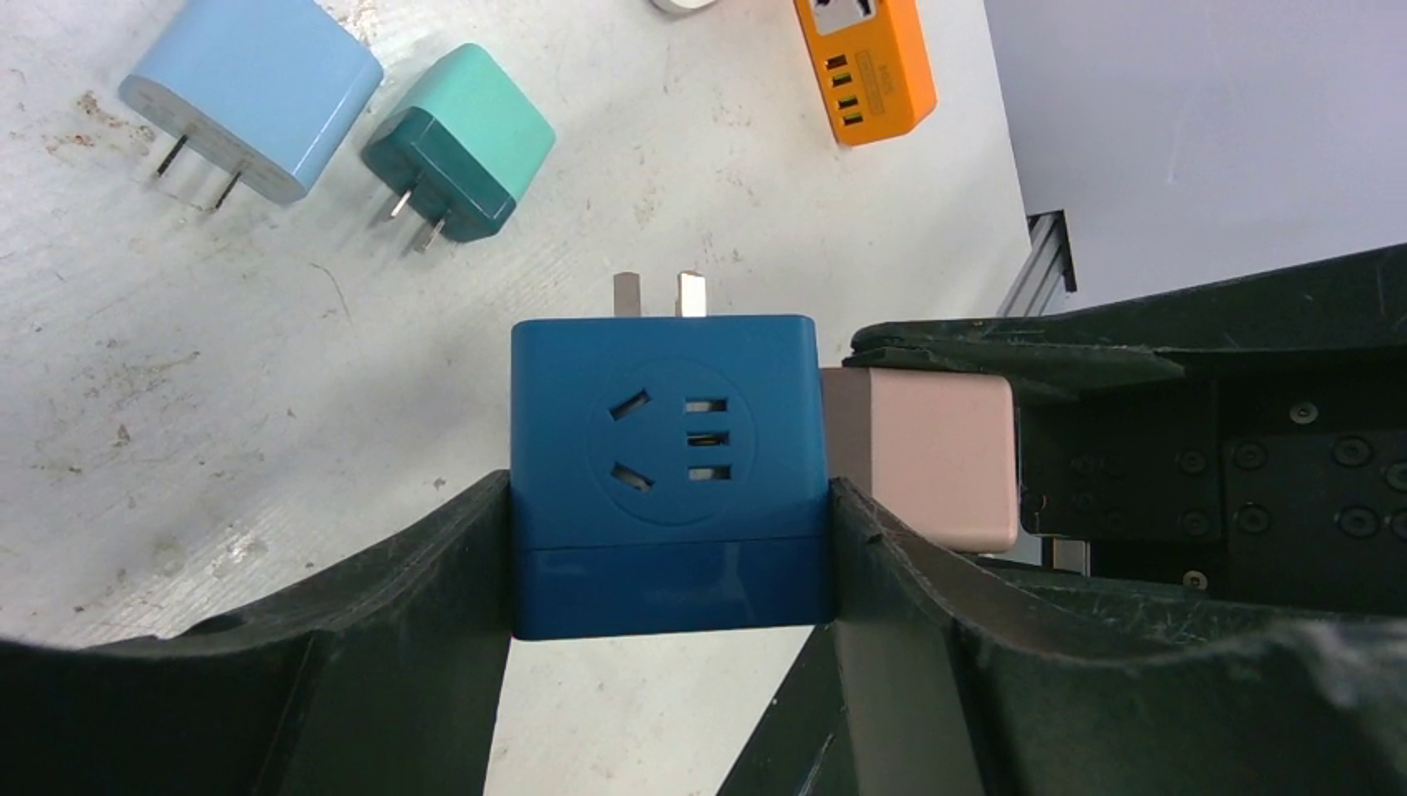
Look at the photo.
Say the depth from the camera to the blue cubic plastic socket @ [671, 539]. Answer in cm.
12.8 cm.
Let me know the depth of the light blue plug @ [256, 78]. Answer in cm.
17.0 cm.
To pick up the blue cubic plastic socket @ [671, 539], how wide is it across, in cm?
5.7 cm.
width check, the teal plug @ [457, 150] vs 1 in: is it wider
Yes.
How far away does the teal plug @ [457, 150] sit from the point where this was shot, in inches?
8.2 in.
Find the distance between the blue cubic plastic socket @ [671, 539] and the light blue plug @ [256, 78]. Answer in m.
0.150 m.
